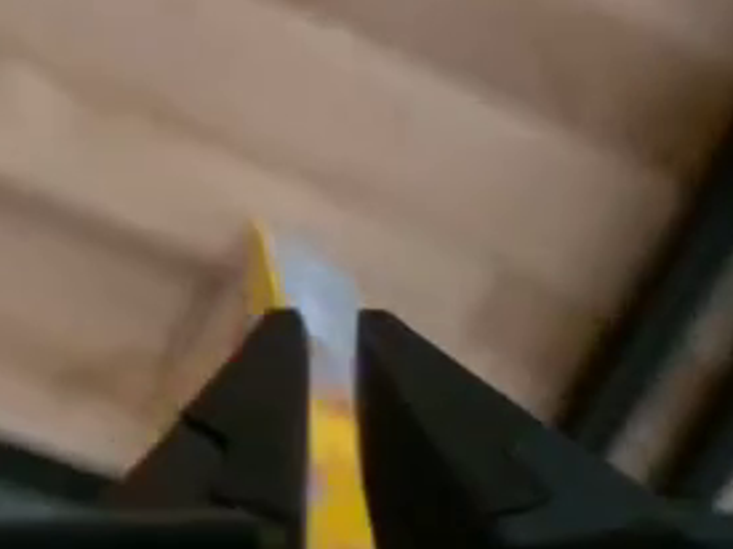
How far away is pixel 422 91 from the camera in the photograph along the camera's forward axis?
29.4 centimetres

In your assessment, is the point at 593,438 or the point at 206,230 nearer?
the point at 206,230

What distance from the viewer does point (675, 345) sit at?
0.337 meters

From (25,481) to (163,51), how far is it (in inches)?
6.61

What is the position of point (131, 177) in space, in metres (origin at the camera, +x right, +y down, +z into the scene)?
(-0.080, -0.033, 0.284)

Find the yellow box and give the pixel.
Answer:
[310,291]

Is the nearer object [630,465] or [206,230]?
[206,230]

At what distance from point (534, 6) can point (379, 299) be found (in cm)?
11.5

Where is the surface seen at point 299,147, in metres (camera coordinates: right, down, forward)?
(-0.023, -0.043, 0.293)

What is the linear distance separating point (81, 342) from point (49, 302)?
0.019m

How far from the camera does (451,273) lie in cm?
32.4

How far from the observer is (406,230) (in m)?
0.313

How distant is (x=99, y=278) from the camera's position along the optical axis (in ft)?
0.973

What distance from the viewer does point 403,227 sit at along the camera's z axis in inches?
12.31

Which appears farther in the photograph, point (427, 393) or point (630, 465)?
point (630, 465)

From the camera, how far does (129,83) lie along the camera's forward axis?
27.2 centimetres

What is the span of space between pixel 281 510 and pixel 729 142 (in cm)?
30.1

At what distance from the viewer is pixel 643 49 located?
0.997ft
